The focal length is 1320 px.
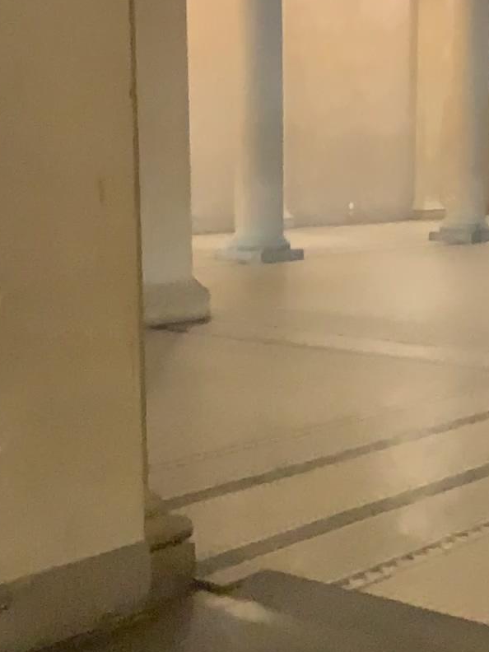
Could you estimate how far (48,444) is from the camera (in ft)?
10.9

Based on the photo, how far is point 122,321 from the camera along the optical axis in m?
3.44

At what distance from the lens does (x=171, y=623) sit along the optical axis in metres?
3.58

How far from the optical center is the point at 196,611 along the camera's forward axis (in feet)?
12.0

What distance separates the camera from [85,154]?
11.0 ft
